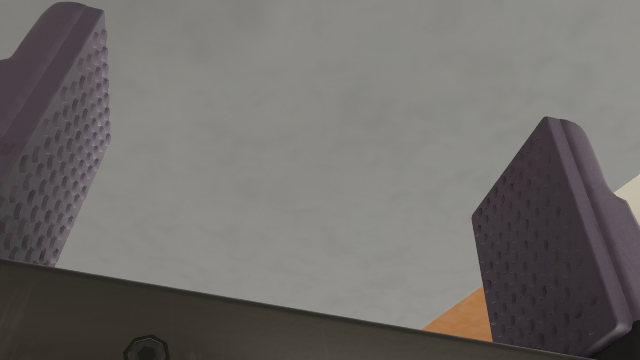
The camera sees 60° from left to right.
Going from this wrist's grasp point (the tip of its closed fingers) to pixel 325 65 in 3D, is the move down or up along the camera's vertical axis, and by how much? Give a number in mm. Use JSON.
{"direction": "up", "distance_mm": 57}

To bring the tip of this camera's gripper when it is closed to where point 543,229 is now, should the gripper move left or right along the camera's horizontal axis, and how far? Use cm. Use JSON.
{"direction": "right", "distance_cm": 4.7}

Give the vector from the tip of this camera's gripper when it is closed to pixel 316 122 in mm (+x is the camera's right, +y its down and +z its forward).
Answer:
(-2, -26, 239)

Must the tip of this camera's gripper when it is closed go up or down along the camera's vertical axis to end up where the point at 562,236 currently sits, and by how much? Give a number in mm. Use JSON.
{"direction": "down", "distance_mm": 23}

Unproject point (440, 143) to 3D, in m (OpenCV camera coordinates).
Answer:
(0.082, -0.025, 0.379)

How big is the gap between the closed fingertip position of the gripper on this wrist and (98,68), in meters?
0.05

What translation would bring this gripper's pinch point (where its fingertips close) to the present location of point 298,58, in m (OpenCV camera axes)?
(-0.012, -0.060, 0.202)

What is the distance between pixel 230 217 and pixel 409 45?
0.21 m

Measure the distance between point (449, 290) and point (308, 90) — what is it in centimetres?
26.3

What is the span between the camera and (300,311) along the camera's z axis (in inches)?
2.70

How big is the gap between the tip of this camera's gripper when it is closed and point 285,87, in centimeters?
22.4

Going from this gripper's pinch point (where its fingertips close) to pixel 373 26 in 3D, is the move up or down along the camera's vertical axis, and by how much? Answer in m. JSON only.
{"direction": "up", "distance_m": 0.074}

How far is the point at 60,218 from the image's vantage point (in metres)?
0.11

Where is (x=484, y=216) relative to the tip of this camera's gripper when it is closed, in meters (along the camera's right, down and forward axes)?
(0.042, 0.021, 0.011)

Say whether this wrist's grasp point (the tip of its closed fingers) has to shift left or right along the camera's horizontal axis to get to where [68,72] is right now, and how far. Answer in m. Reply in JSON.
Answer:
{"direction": "left", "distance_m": 0.043}

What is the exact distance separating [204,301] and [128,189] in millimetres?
389

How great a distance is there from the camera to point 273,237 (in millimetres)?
469

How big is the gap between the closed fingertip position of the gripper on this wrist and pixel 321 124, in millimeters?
242

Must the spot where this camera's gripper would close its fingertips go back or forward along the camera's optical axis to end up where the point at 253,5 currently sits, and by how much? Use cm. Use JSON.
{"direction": "forward", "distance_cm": 17.7}

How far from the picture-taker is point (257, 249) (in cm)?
48.3
